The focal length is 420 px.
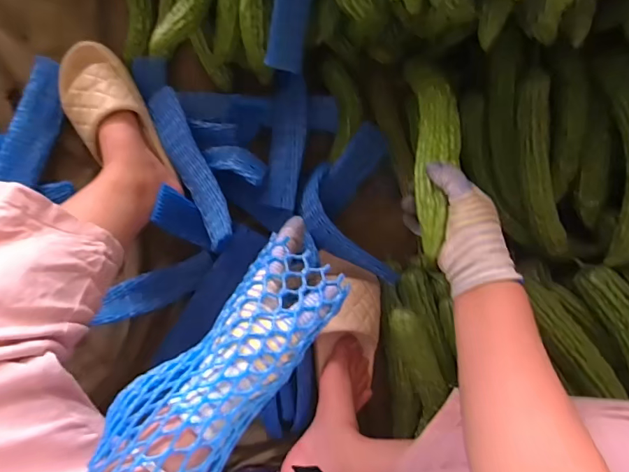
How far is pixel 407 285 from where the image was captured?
611 millimetres

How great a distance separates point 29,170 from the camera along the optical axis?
562 millimetres

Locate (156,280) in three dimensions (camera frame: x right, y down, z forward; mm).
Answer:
(-222, 61, 585)

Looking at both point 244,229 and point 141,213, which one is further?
point 244,229

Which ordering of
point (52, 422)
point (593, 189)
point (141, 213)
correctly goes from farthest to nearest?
point (593, 189), point (141, 213), point (52, 422)

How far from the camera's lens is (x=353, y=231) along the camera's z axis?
26.51 inches

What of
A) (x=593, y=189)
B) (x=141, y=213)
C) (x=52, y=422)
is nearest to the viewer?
(x=52, y=422)

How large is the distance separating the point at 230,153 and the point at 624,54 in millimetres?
493

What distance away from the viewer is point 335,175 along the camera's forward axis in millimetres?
602

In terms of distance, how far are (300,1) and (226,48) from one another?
0.125 metres

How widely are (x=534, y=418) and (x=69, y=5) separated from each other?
75.9cm

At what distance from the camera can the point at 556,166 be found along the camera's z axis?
56.4 centimetres

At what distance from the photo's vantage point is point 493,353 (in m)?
0.355

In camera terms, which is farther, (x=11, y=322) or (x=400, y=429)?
(x=400, y=429)

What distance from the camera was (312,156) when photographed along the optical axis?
2.158 ft

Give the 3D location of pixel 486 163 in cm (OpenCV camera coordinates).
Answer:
(24.3, -10.3, 61.3)

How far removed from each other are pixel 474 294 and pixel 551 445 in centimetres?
12.6

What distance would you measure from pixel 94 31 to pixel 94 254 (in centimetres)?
39.2

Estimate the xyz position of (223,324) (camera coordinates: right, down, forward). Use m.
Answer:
(-0.068, 0.065, 0.314)

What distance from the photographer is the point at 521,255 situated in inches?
25.78

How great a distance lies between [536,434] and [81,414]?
0.341 m

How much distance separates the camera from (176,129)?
56.6 centimetres

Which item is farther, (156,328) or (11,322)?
(156,328)
